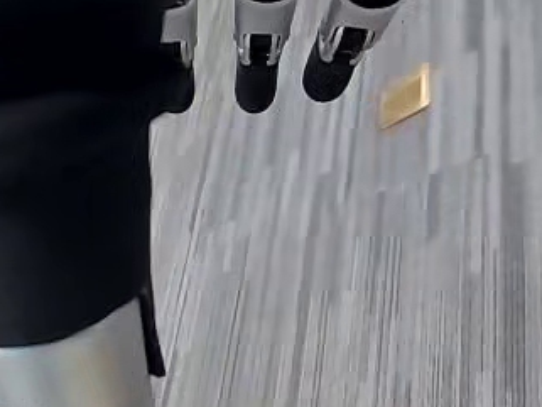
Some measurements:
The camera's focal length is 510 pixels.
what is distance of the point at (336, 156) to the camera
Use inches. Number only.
46.5
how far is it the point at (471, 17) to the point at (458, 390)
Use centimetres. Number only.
65.2
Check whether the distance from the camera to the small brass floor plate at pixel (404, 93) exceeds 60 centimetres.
Yes
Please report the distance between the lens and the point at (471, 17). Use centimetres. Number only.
101.6
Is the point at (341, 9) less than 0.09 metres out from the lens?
No
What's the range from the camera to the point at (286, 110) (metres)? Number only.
1.444
